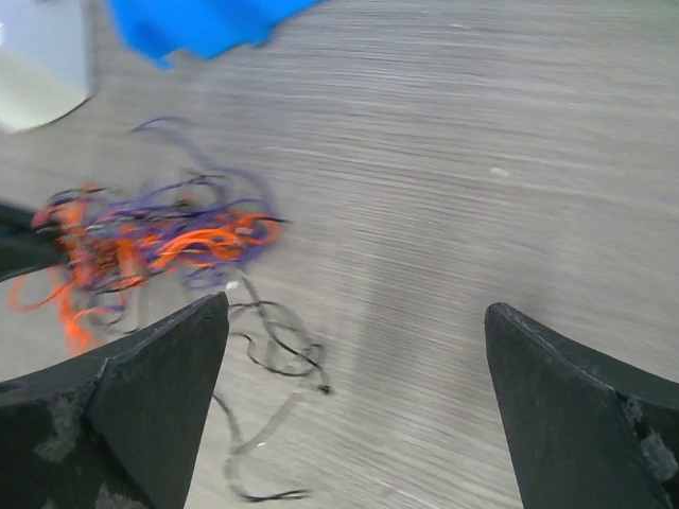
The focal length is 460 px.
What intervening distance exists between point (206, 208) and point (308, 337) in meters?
0.114

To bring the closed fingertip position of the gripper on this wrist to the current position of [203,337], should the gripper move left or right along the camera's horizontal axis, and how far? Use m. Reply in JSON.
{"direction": "left", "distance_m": 0.043}

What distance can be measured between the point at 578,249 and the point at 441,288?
0.070 meters

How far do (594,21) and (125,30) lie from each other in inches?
10.26

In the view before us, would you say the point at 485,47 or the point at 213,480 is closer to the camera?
the point at 485,47

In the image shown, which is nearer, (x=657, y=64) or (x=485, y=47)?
(x=657, y=64)

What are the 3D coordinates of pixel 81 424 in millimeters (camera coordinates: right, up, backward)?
(-41, -27, -75)

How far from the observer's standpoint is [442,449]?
0.229 metres

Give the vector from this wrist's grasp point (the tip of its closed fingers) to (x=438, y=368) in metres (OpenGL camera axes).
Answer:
(0.047, -0.042, -0.086)

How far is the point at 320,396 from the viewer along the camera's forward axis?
259 millimetres

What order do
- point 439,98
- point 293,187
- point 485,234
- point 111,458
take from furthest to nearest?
point 293,187
point 439,98
point 485,234
point 111,458

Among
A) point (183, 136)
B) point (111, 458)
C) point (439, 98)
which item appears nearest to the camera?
point (111, 458)

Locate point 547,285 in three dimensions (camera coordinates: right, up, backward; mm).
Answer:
(103, -16, -221)

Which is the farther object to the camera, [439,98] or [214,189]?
[214,189]

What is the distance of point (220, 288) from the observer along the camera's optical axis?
0.296 metres

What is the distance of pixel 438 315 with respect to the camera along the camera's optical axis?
0.787 ft

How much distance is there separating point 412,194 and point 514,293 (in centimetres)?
7.7

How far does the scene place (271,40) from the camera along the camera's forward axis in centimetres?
31.0

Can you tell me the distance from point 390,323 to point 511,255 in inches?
2.89

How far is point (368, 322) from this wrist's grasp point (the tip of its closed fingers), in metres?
0.107

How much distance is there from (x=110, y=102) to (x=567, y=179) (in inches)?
13.00

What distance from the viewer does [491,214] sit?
0.777 ft

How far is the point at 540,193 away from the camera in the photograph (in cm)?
22.9

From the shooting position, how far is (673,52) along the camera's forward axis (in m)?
0.214

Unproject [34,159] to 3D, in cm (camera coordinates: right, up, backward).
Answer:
(-24.9, 7.8, -38.5)

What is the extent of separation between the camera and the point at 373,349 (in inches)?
9.87

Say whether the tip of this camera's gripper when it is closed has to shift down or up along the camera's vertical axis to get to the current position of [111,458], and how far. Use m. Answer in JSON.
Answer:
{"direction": "down", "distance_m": 0.019}
